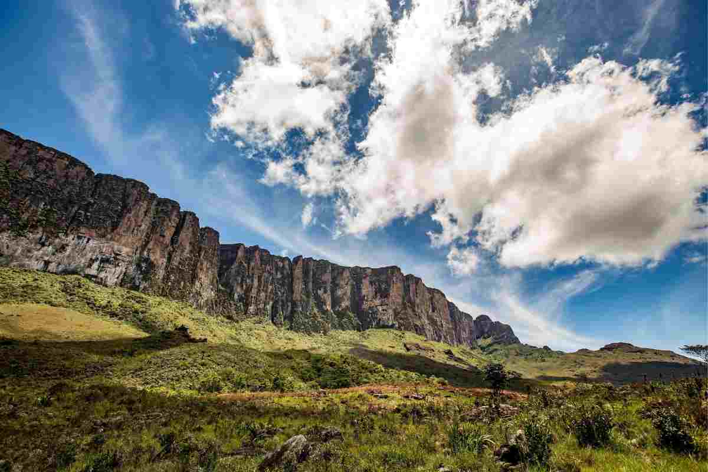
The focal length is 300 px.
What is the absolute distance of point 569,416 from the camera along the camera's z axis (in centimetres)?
1284

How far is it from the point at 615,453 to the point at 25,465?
20.9 meters

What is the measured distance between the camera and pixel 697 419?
924cm

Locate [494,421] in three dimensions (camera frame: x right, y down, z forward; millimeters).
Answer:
(8151, 10748, 17375)

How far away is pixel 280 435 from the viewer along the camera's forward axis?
1741cm

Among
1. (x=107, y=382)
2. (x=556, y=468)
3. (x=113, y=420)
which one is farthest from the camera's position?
(x=107, y=382)

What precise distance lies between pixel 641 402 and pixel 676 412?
7013mm

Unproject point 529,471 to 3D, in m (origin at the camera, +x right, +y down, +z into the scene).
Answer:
(4.71, 6.32, 8.05)

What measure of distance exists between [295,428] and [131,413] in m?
12.3

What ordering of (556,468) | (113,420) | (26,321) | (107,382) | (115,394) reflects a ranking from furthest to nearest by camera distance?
(26,321) → (107,382) → (115,394) → (113,420) → (556,468)

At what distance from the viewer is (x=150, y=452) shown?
13414 millimetres

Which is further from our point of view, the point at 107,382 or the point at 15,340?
the point at 15,340

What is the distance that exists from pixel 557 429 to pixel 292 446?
1071 centimetres

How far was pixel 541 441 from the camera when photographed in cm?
907

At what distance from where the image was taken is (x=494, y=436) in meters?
12.9

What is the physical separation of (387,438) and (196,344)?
6540 centimetres

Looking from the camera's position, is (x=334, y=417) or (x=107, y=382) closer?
(x=334, y=417)

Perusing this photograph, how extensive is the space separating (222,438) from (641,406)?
20941mm

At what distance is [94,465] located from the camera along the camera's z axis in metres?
11.6

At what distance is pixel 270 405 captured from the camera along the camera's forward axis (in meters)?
28.7

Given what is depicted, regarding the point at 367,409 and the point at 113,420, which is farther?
the point at 367,409

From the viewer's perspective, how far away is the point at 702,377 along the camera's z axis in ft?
54.5

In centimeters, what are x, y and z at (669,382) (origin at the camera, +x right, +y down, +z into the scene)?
(2120, 980, 2012)
